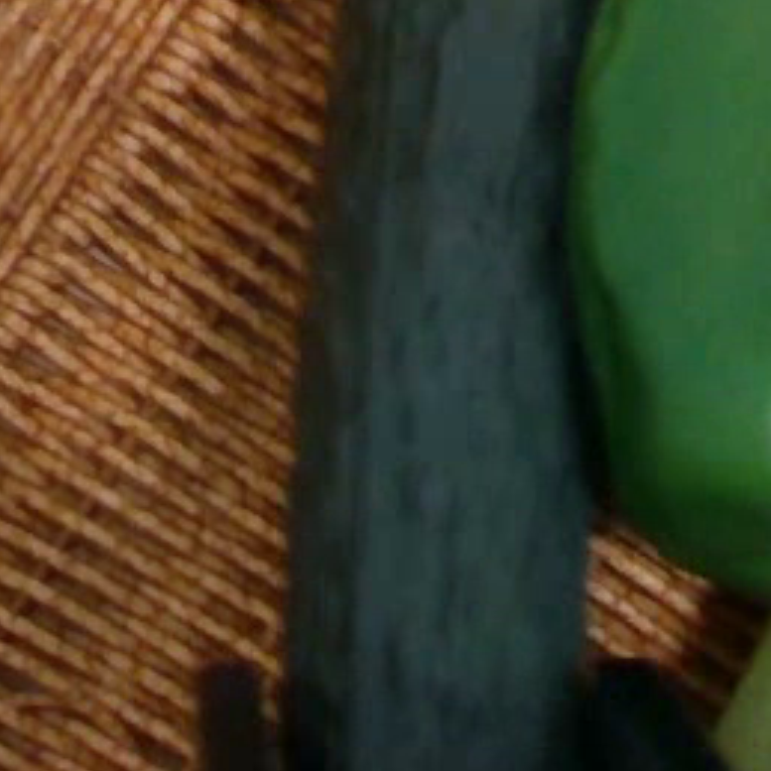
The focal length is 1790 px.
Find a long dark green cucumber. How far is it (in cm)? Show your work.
Location: (442, 474)
Edges: (299, 422), (584, 439)
Span in the image = sqrt((584 - 299)^2 + (439 - 422)^2) = 286 px
Real span: about 3.2 cm
Distance from the camera = focal length * real span / span in the image = 1790 * 3.2 / 286 = 20.0 cm
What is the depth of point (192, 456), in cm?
25.5
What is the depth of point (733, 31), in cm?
19.4
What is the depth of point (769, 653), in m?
0.233
